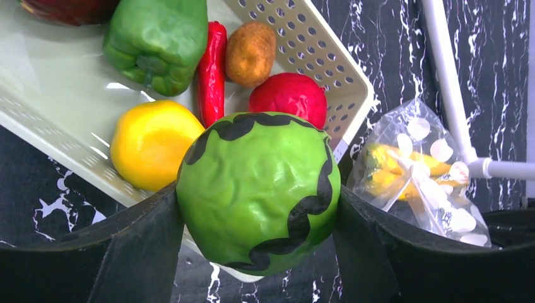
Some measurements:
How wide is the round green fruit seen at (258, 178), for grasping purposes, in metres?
0.07 metres

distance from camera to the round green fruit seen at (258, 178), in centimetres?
10 centimetres

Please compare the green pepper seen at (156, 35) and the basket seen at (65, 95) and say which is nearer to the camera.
The green pepper

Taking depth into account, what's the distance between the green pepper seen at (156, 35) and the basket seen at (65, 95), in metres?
0.10 metres

